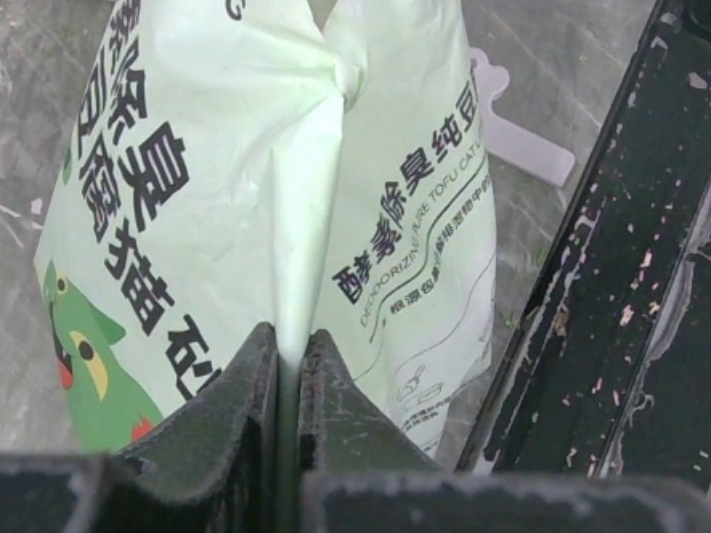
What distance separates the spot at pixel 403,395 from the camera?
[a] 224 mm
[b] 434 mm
[a] 224 mm
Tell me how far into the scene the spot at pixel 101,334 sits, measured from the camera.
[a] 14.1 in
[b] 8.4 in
[b] 8.4 in
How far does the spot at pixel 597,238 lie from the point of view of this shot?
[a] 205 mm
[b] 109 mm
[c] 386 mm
[c] 386 mm
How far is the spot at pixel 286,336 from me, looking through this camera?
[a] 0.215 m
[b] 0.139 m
[b] 0.139 m
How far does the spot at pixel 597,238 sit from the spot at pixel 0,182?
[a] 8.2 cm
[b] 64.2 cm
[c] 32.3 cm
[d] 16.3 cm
[c] 32.3 cm
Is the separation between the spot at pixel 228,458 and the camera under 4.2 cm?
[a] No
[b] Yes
[a] No
